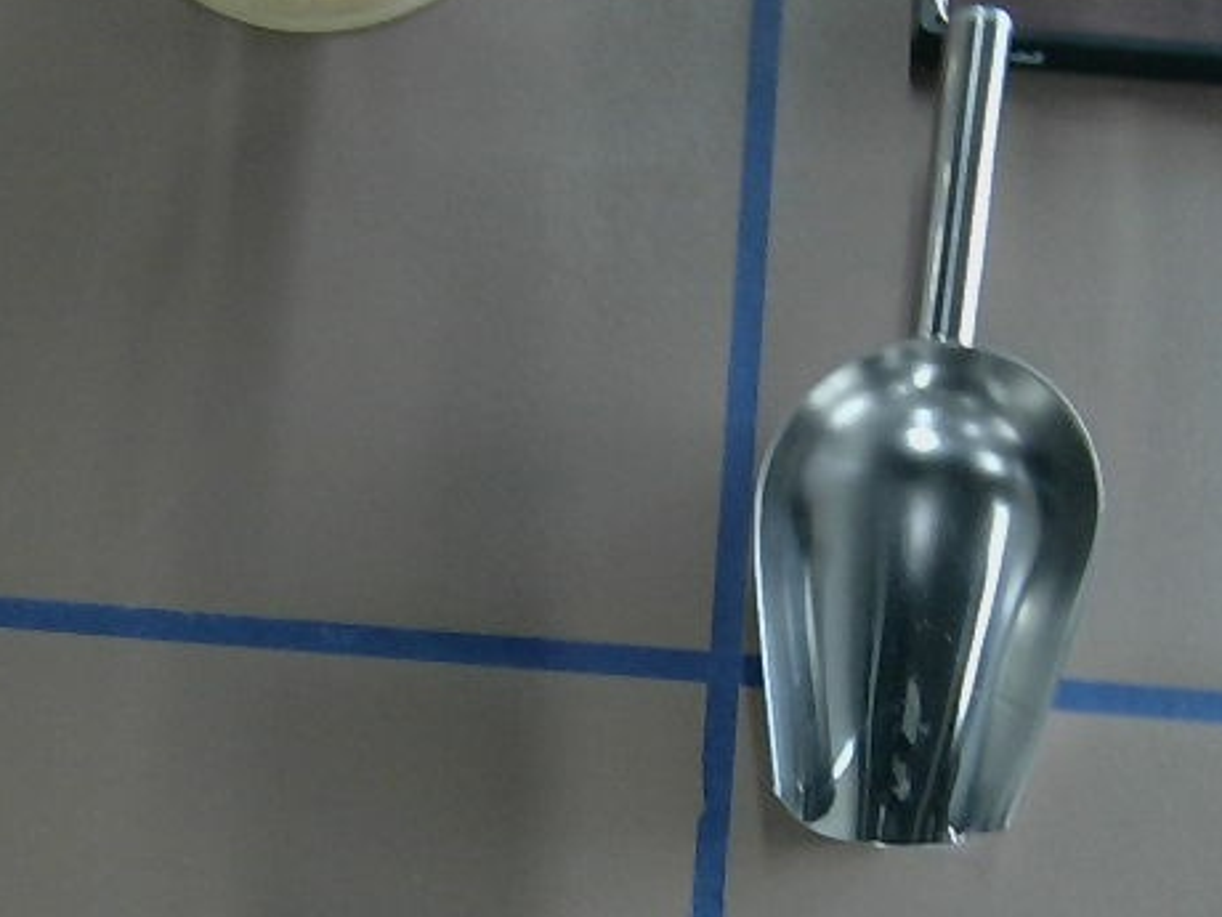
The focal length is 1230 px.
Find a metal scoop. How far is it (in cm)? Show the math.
Pixel: (928, 591)
Edge pixels: (804, 398), (1097, 463)
Span in the image = sqrt((1097 - 804)^2 + (463 - 398)^2) = 300 px
Real span: about 8.4 cm
Depth = focal length * real span / span in the image = 1230 * 8.4 / 300 = 34.4 cm
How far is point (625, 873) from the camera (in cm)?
37.7
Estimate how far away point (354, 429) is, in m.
0.396
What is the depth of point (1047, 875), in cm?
37.4
